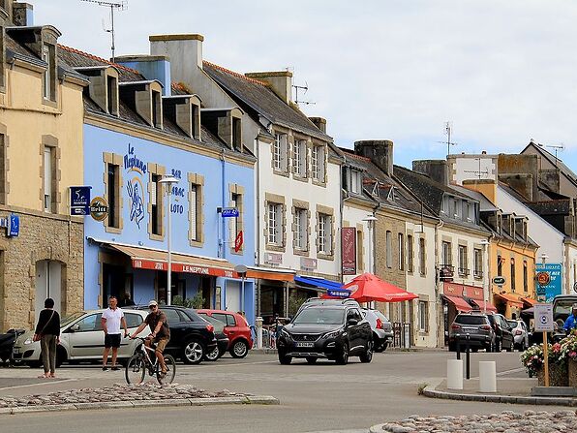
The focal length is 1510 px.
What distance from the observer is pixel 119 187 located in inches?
1806

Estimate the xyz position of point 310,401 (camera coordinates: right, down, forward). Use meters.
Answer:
(0.35, 2.93, 23.90)

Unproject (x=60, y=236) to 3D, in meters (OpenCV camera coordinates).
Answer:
(-6.37, 0.57, 42.22)

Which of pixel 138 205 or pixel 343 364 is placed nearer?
pixel 343 364

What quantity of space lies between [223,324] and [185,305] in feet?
17.8

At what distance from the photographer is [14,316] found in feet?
131

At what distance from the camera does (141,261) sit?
45010 mm

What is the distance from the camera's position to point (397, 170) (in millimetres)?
78077

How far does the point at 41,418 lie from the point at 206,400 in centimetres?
335

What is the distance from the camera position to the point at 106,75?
149 ft

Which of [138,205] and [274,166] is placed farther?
[274,166]

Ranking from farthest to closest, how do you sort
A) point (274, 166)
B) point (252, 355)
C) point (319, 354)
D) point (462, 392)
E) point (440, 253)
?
point (440, 253), point (274, 166), point (252, 355), point (319, 354), point (462, 392)

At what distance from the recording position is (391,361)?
42.4 m

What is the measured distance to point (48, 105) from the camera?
41.8 m

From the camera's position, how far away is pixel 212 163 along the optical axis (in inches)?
2067

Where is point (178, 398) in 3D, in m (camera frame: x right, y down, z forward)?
(-1.63, 2.70, 22.41)

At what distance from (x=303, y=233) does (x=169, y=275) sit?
1594 cm

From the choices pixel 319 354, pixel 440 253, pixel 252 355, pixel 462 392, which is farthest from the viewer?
pixel 440 253

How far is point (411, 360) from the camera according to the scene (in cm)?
4363

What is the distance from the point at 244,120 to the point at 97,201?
1398 cm

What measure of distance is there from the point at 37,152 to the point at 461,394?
64.0ft

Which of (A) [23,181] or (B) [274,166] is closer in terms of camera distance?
(A) [23,181]

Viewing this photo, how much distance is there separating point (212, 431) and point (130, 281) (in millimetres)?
28970
